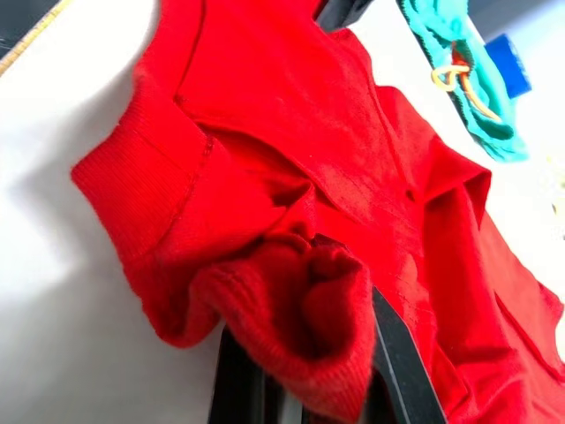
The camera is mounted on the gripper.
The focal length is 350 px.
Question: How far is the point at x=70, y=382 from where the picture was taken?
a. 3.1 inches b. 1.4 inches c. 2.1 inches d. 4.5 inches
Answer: a

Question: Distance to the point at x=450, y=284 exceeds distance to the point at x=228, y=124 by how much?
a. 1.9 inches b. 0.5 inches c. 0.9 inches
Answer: a

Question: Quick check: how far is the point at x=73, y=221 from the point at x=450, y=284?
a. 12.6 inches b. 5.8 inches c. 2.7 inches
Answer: b

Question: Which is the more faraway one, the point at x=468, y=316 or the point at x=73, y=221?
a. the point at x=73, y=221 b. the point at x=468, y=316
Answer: b

